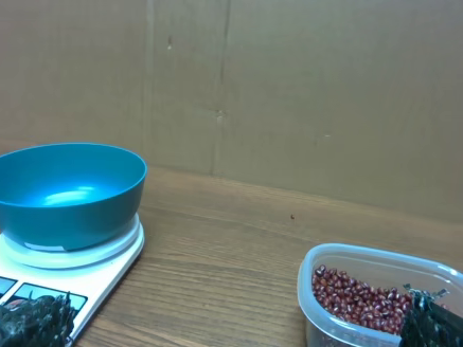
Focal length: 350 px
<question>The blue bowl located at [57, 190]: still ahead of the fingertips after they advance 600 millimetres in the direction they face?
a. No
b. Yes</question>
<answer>a.</answer>
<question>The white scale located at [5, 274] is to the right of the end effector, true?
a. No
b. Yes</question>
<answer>a.</answer>
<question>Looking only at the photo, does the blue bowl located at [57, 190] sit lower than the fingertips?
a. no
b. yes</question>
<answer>a.</answer>
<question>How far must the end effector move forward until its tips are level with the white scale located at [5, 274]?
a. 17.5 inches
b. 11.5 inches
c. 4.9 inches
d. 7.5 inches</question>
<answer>d.</answer>
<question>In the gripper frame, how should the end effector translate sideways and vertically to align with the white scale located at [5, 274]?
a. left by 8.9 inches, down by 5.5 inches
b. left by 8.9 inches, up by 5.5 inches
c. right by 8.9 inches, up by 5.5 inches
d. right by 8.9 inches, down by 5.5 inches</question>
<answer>a.</answer>
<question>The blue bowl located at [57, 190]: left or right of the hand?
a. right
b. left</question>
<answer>b.</answer>
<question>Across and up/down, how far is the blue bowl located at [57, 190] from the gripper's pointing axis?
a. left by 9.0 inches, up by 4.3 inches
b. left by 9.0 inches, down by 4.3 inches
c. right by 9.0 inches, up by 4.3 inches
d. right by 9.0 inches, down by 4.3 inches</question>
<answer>b.</answer>
